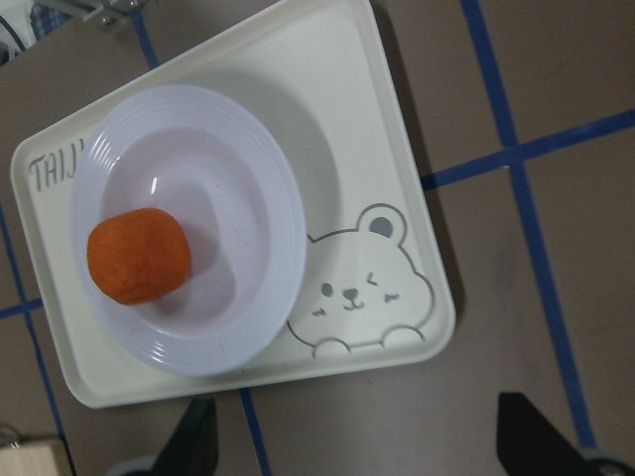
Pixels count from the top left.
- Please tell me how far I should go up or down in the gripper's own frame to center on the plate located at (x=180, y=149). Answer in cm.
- The gripper should go 10.5 centimeters up.
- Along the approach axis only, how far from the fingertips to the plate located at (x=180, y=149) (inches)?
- 8.6 inches forward.
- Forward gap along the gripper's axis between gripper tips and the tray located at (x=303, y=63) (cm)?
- Something like 18.5 centimeters.
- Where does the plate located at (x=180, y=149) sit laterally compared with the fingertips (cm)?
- From here, 12.3 centimeters left.
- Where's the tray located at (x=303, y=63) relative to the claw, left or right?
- Should be left.
